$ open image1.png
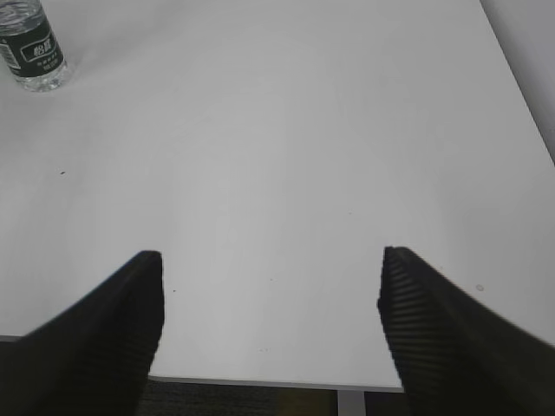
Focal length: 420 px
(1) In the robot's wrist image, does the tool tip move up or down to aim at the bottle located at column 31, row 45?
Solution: Up.
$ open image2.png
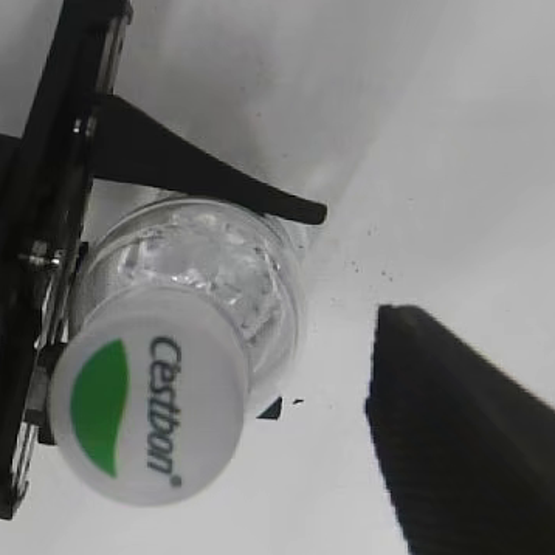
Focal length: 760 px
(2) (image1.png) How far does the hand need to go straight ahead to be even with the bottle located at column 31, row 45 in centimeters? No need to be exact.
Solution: About 37 cm.
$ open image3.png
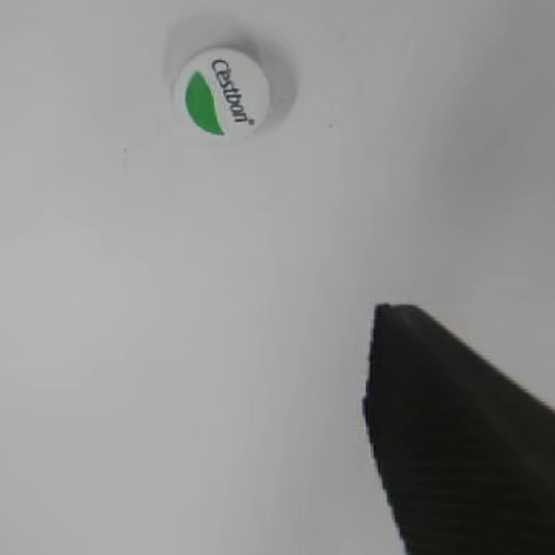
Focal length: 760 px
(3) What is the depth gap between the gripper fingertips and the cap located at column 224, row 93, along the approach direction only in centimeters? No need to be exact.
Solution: About 12 cm.
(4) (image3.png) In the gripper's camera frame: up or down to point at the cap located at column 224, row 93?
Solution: Up.
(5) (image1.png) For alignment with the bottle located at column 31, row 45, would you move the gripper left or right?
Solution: Left.
